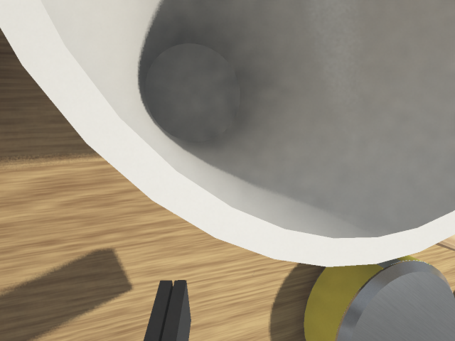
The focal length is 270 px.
### On which side, left or right, of the fingers is the point at (x=109, y=298)?
Left.

### What left/right and up/down correction puts the can dead ahead of the jaws? A rough figure will do. Say it as you would aloud.
Right: four inches, then down: one inch.

### Please find the distance between the cup and the gripper's fingertips. A rough figure will do. Say it as you would aloud.
Three inches.

### lateral offset of the point at (x=134, y=285) from the gripper fingers? A rough figure will do. Say it as you would aloud.
Left: one inch.

### Is the point at (x=173, y=260) positioned less than 0.9 inches from the arm's fingertips? Answer yes or no.
No.

